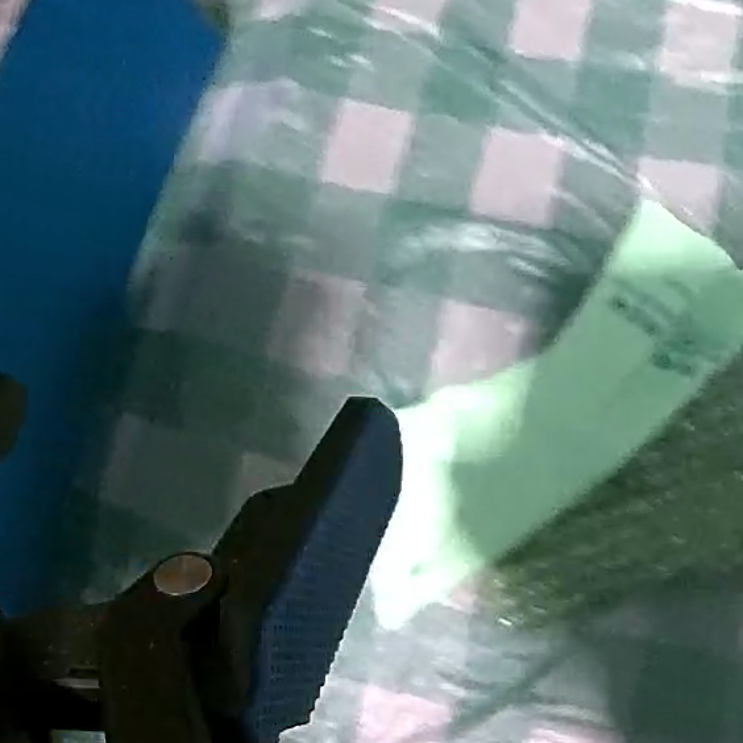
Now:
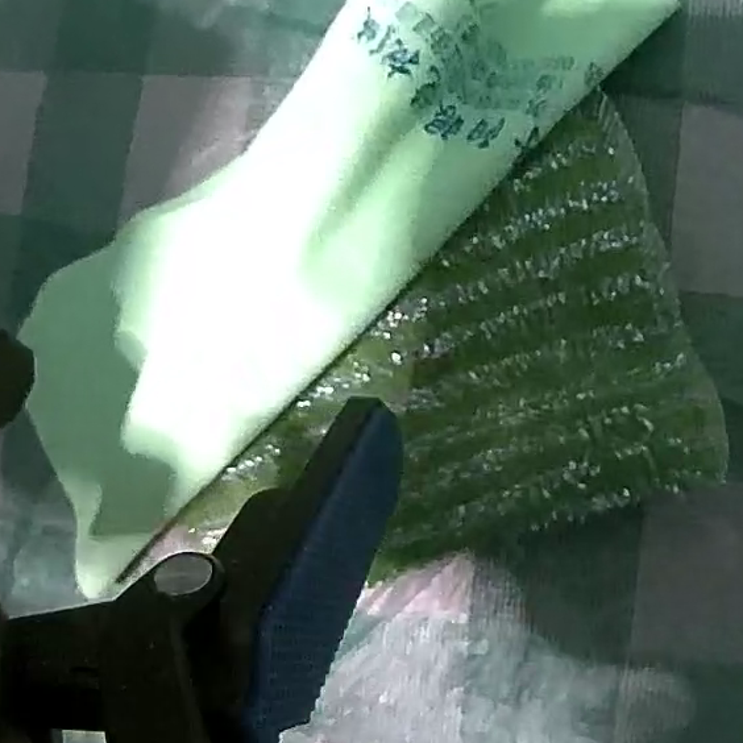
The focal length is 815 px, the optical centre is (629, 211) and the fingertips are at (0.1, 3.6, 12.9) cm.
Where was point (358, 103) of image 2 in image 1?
[617, 347]
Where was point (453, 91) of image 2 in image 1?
[670, 345]
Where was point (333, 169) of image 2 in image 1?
[602, 382]
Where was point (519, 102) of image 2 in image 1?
[706, 354]
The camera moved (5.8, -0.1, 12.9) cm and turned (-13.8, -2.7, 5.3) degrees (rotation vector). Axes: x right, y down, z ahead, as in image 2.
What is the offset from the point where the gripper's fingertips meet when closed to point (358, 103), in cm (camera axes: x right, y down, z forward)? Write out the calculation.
Same point in image 1: (617, 347)
Lens distortion: small
Without the rotation = (617, 347) rotated by (13.8, 2.7, -5.3) degrees = (659, 148)
Shift in x = 659 - 358 = 301 px
Pixels from centre = 659 - 629 = 30 px
Depth = (focal length · move right - pixels from centre · move ahead) / shift = (815 · 5.8 - 30 · 12.9) / 301 = (4727 - 387) / 301 = 4340 / 301 = 14.4 cm
Right of the camera ≈ -5.0 cm
Down from the camera ≈ -2.0 cm
From the fingertips = (right, down, depth) - fingertips = (-5.0, -2.0, 14.4) - (0.1, 3.6, 12.9) = (-5.1, -5.6, 1.5) cm
Between the fingers? no
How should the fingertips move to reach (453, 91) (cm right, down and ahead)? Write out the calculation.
Same point in image 1: (670, 345)
Lens distortion: small
Without the rotation = (670, 345) rotated by (13.8, 2.7, -5.3) degrees = (711, 142)
Shift in x = 711 - 453 = 258 px
Pixels from centre = 711 - 629 = 82 px
Depth = (focal length · move right - pixels from centre · move ahead) / shift = (815 · 5.8 - 82 · 12.9) / 258 = (4727 - 1057.8) / 258 = 3669.2 / 258 = 14.2 cm
Right of the camera = (x - centre x) · depth / focal length = (453 - 629) · 14.2 / 815 = -3.1 cm
Down from the camera = (y - centre y) · depth / focal length = (91 - 211) · 14.2 / 815 = -2.1 cm
From the fingertips = (right, down, depth) - fingertips = (-3.1, -2.1, 14.2) - (0.1, 3.6, 12.9) = (-3.2, -5.7, 1.3) cm
Between the fingers? no
